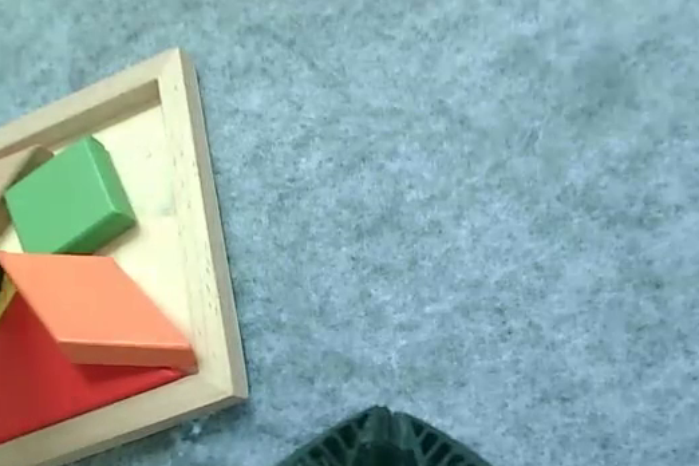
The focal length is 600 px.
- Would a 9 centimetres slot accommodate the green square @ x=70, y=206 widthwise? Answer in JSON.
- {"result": true}
